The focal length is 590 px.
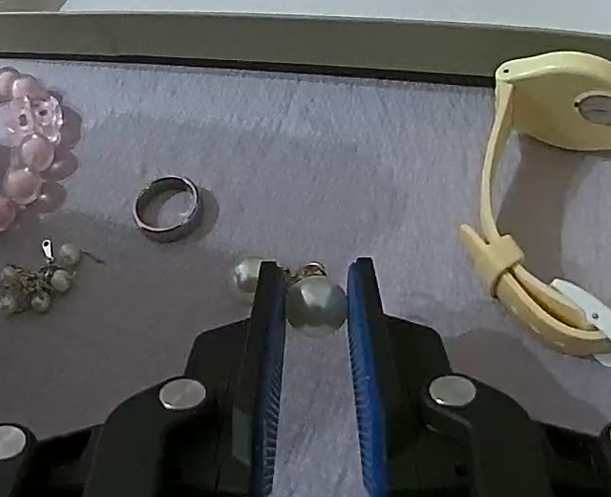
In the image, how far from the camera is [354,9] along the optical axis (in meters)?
0.215

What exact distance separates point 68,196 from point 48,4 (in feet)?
0.410

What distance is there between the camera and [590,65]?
0.136 m

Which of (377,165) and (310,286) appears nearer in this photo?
(310,286)

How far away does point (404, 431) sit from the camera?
79 millimetres

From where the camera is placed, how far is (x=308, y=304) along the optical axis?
0.126 m

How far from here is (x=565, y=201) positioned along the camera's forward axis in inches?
6.32

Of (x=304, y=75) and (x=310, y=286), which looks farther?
(x=304, y=75)

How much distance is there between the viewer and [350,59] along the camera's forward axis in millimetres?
189

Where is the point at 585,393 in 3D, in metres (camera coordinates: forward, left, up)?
(0.132, -0.068, -0.039)

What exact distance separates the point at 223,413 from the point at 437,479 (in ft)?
0.102

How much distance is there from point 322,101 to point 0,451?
153 mm

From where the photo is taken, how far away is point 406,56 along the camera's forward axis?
0.597ft

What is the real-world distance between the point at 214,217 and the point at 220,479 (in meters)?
0.110

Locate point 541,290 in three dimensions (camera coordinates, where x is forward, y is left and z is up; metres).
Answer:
(0.129, -0.054, -0.011)

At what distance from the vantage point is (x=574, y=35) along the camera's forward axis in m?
0.157

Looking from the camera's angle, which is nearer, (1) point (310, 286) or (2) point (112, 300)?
(1) point (310, 286)
